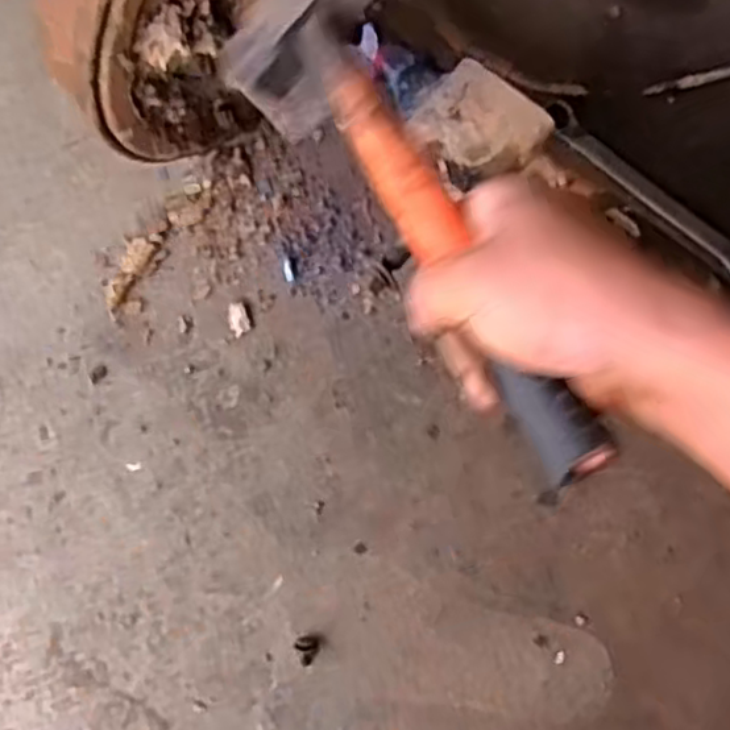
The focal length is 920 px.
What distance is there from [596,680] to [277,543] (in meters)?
0.267

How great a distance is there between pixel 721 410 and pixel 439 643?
1.453 ft

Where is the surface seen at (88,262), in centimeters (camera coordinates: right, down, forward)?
(-24.2, -9.0, 79.4)

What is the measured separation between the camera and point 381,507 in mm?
753

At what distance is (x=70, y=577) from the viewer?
0.732 meters

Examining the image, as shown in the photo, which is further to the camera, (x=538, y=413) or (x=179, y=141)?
(x=179, y=141)

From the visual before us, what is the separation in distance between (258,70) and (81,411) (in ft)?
1.233

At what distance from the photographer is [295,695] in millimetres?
713

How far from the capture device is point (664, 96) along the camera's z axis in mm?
835

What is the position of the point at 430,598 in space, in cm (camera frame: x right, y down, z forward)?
(5.1, 18.5, 73.5)

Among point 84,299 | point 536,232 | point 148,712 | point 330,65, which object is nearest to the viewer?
point 536,232

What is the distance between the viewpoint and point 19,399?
30.08 inches

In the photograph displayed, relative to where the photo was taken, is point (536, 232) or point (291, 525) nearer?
point (536, 232)

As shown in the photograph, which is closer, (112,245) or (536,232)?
(536,232)

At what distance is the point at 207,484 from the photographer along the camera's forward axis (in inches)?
29.70

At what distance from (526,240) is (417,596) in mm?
447

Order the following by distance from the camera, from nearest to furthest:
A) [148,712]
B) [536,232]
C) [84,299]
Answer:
1. [536,232]
2. [148,712]
3. [84,299]

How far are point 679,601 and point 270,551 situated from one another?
323 mm

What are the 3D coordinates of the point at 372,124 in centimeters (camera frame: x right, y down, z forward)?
(0.3, -11.7, 44.6)

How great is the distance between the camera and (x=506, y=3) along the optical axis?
0.865m

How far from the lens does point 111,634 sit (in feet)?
2.367

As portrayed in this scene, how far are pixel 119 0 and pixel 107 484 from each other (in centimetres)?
37.8

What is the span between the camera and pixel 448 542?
747 mm
